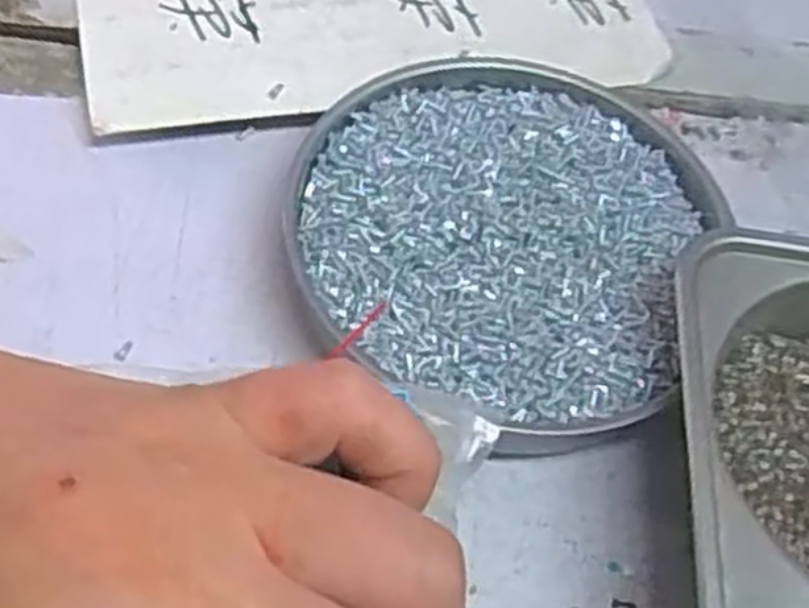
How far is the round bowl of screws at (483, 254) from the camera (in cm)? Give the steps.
Edge pixels: (285, 226), (734, 226)
Actual size ≈ 14.1 cm
Size in pixels = 734 − 285 = 449 px
Focal length ≈ 1040 px
Depth = focal length × actual size / size in pixels = 1040 × 14.1 / 449 = 32.7 cm
